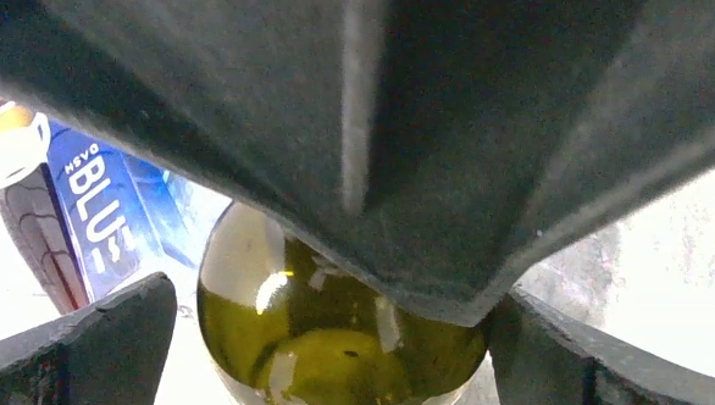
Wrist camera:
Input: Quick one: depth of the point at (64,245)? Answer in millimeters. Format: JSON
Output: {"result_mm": 422}
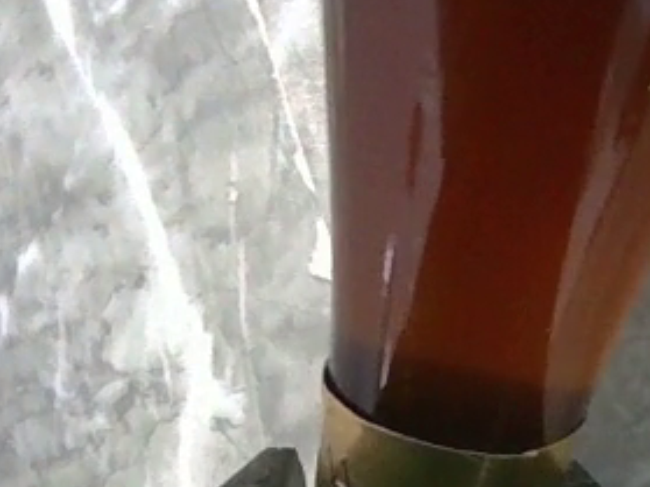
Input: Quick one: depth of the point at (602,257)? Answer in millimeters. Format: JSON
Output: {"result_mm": 97}
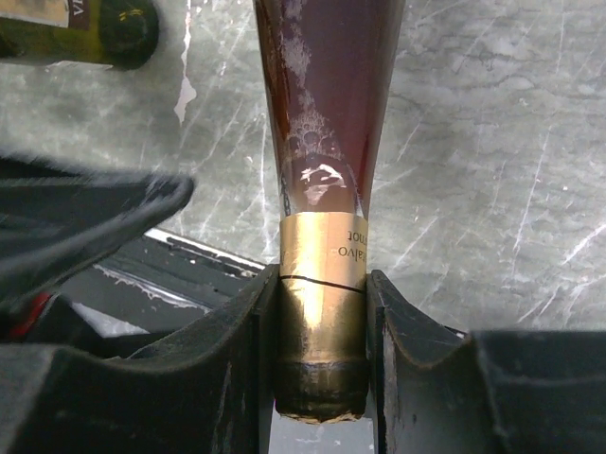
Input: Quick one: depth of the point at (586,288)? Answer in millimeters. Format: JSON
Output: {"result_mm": 272}
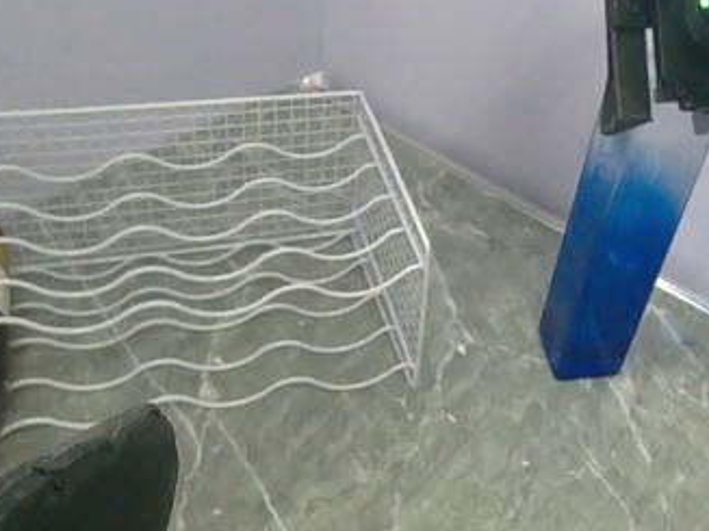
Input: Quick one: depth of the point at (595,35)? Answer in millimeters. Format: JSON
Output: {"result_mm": 839}
